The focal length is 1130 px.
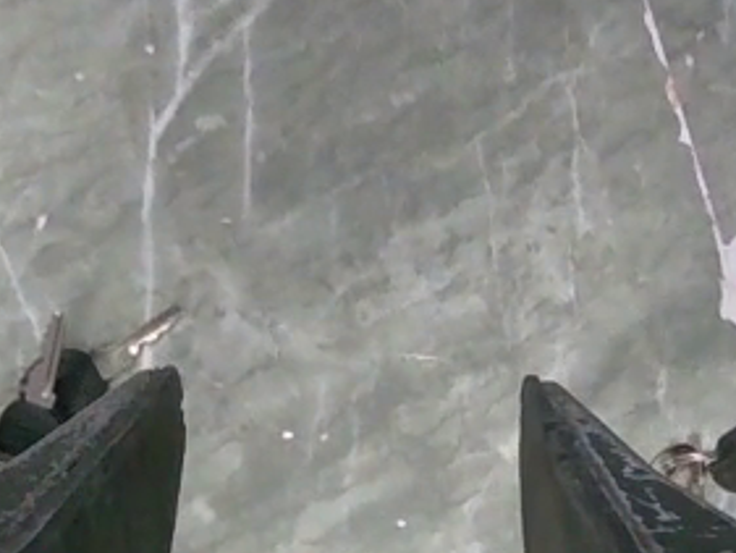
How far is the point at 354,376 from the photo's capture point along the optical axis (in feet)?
1.151

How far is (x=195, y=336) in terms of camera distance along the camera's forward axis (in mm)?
347

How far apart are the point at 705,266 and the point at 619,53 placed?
0.073 metres

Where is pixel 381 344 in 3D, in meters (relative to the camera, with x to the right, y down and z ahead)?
(0.004, 0.021, 0.352)

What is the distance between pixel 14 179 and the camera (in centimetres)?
34.5

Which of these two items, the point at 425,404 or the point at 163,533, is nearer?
the point at 163,533

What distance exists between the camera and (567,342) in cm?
35.6

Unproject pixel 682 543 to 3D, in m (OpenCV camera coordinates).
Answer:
(0.025, 0.021, 0.089)

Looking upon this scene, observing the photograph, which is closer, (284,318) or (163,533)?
(163,533)

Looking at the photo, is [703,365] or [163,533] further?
[703,365]

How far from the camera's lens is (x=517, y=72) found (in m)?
0.357

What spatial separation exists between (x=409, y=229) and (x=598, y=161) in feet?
0.211

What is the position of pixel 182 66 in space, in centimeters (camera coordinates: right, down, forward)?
(-5.7, -6.5, 35.0)

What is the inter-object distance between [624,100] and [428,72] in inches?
2.51

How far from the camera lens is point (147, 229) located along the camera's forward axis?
347mm

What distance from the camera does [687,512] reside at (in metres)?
0.097

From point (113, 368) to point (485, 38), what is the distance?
6.07 inches

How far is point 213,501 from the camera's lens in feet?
1.136

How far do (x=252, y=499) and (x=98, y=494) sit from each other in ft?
0.794

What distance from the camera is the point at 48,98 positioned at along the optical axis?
0.346m

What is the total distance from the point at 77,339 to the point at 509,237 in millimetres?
137
